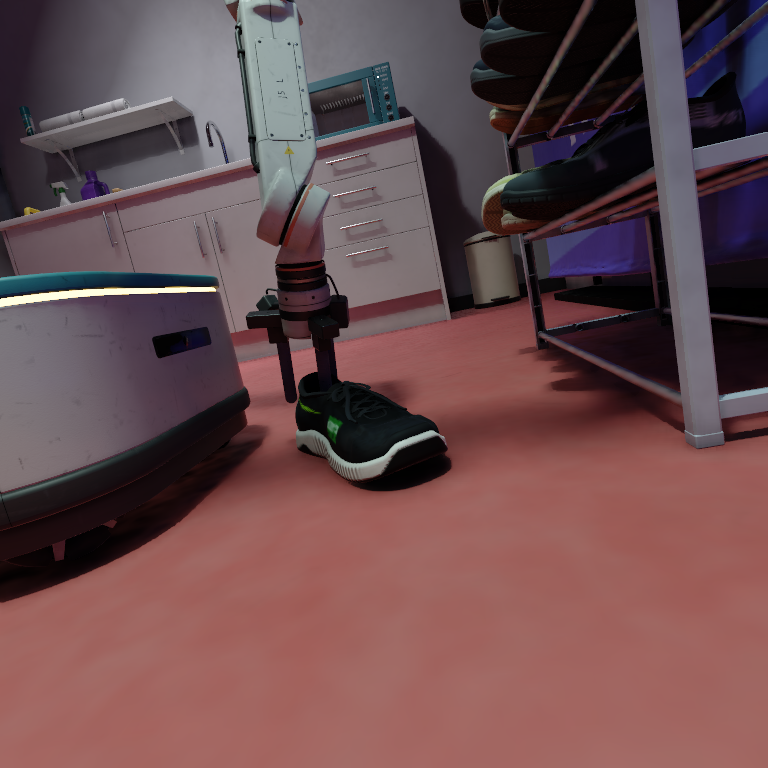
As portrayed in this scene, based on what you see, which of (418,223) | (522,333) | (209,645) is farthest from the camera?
(418,223)

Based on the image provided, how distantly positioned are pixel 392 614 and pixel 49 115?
12.385ft

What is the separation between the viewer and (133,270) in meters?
2.580

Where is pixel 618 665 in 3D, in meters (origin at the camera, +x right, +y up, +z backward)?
(0.105, -0.126, -0.234)

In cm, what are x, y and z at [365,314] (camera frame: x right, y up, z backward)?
(-9.1, 34.3, -258.0)

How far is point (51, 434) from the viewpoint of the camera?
437 mm

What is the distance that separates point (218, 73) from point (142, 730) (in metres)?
3.373

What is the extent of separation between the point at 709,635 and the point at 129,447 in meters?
0.465

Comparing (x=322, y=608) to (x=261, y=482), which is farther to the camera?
(x=261, y=482)

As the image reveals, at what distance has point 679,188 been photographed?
406 mm

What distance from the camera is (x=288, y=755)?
22.3 cm

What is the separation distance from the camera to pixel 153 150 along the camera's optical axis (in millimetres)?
3033

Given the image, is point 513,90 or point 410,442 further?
point 513,90

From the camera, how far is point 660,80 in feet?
1.291

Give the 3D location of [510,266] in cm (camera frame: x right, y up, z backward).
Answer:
(65.8, 61.1, -272.1)

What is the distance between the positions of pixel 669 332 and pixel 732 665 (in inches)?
35.17

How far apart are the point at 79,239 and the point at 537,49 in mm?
2594

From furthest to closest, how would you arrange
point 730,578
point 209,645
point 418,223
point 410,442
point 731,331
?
point 418,223, point 731,331, point 410,442, point 209,645, point 730,578

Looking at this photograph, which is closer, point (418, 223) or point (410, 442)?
point (410, 442)

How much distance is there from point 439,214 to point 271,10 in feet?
7.928

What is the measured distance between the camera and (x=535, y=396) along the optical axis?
2.401ft

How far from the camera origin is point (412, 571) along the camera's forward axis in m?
0.348

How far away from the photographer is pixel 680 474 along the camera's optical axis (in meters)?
0.404
